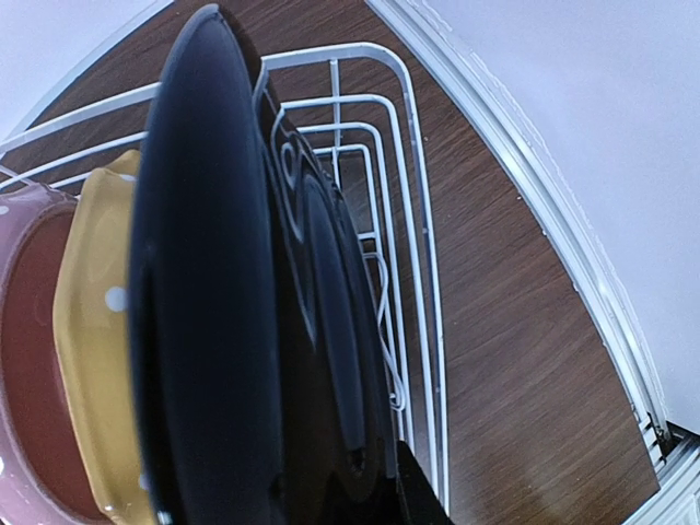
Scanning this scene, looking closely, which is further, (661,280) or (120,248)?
(661,280)

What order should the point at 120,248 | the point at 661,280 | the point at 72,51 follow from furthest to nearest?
the point at 72,51, the point at 661,280, the point at 120,248

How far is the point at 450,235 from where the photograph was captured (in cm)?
26.5

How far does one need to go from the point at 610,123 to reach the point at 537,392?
218 mm

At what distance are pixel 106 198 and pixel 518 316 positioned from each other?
269 mm

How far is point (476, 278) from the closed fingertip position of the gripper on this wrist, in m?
0.197

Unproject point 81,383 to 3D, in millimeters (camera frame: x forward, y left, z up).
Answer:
(70, 67, -30)

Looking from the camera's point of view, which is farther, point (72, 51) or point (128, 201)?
point (72, 51)

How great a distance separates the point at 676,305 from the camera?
0.769 feet

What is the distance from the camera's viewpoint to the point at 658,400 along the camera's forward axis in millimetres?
275

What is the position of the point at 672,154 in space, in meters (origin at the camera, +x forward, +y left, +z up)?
(0.192, -0.228, 0.076)

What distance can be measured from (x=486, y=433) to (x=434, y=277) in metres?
0.133

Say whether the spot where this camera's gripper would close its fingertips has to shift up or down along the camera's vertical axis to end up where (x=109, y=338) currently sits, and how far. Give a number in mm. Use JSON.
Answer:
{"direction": "up", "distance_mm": 35}

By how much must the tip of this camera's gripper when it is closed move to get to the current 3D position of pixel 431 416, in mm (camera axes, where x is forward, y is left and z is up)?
(166, -55, -62)

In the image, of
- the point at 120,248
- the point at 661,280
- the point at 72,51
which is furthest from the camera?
the point at 72,51

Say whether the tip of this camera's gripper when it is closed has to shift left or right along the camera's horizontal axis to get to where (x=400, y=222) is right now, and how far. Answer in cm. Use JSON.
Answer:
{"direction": "right", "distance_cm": 3.1}

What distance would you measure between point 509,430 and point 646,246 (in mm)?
188

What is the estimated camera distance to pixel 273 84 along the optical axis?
0.878 feet

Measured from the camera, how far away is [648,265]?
241 mm

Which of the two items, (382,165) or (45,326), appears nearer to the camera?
(45,326)

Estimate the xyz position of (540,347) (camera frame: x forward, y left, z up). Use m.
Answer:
(0.262, -0.146, -0.068)

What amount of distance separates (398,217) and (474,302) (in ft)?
0.275

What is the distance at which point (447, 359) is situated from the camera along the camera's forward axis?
0.261 metres

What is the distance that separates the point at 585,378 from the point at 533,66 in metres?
0.262

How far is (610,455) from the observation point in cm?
25.8

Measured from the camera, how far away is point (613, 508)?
0.255m

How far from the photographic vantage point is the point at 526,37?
0.240 metres
